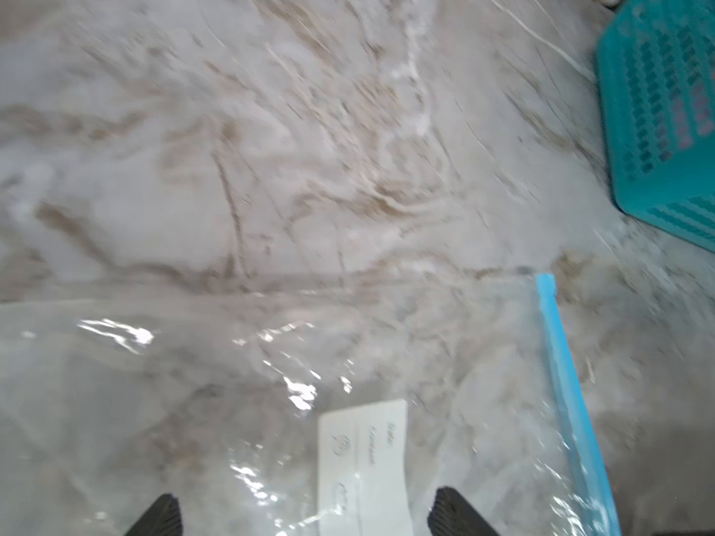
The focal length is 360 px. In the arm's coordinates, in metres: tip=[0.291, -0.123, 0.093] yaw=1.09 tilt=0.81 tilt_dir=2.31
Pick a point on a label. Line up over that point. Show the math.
Label: at (365, 472)
Spot straight below the gripper: (242, 476)
Error right in the image ≈ 0.066 m
Error up in the image ≈ -0.002 m
Image right, in the arm's axes = (cos(yaw), sin(yaw)) = (cos(1.09), sin(1.09)) = (0.462, 0.887)
Image up, in the arm's axes = (-sin(yaw), cos(yaw)) = (-0.887, 0.462)
Move = error right · image right + error up · image up = 0.066 · (0.462, 0.887) + (-0.002) · (-0.887, 0.462) = (0.032, 0.058) m
Target = tip + move = (0.291, -0.123) + (0.032, 0.058) = (0.323, -0.065) m
Length of the move = √(0.032² + 0.058²) = 0.066 m
Lined up already (within 0.02 m)? 0.066 ≥ 0.02, so no
